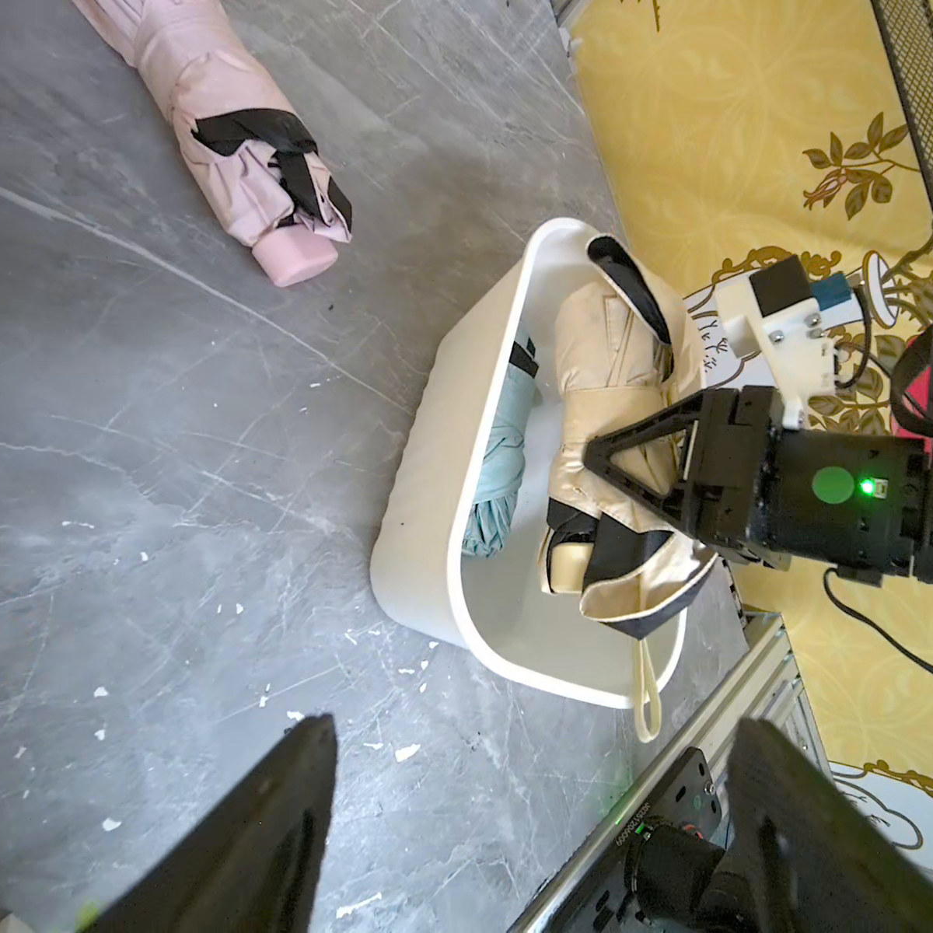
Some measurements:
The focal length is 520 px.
Does the storage box at (415, 499) lie left or right of the jaws?

Left.

How far in the gripper's pointing direction does the storage box at (415, 499) lie beyond the fingertips (cm)?

About 19.3cm.

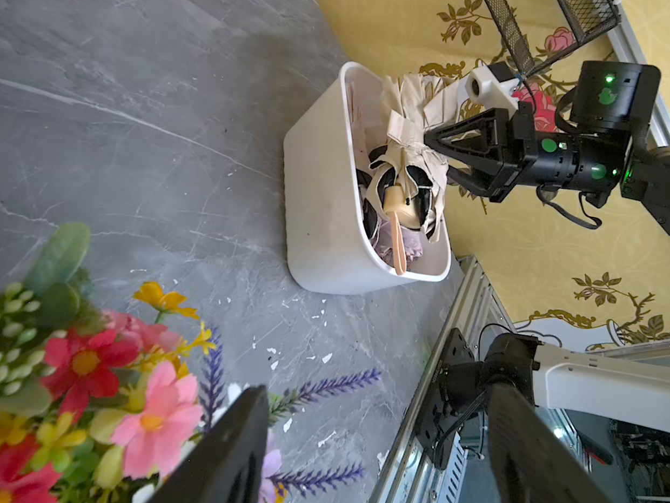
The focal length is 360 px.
Does the flowers at (21, 393) lie left or right of the jaws?

Left.

How far in the gripper's pointing direction does the cream umbrella at (406, 124) lie beyond the fingertips (cm)?

About 31.6cm.

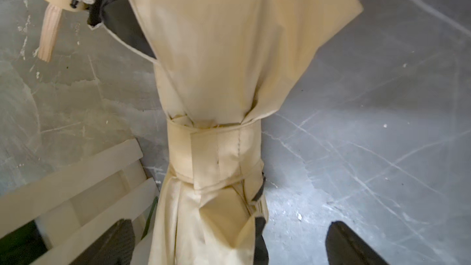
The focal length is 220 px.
How far in the gripper's pointing direction does the cream folded fabric umbrella at (220, 45) lie beyond the fingertips (cm)?

About 3.6cm.

